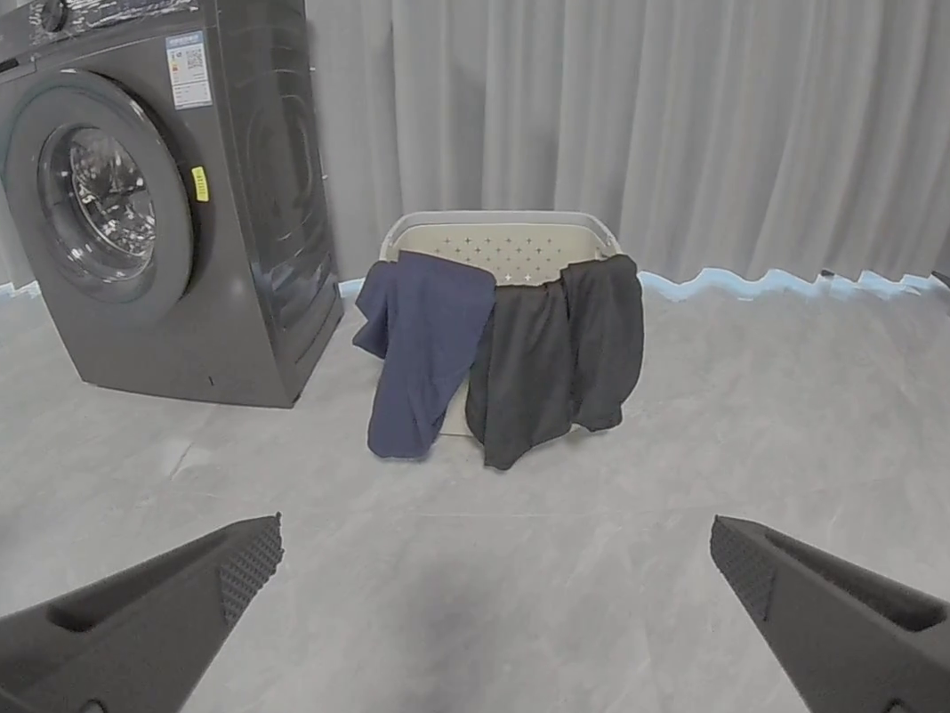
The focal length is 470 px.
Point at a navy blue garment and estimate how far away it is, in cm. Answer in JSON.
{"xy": [426, 306], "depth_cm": 66.1}
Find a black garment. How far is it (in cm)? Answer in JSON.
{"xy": [604, 292], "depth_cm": 65.7}
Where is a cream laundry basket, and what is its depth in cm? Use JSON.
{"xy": [515, 245], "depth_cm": 91.5}
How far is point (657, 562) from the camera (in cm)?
61.0
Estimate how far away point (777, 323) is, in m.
1.18
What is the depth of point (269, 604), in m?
0.55
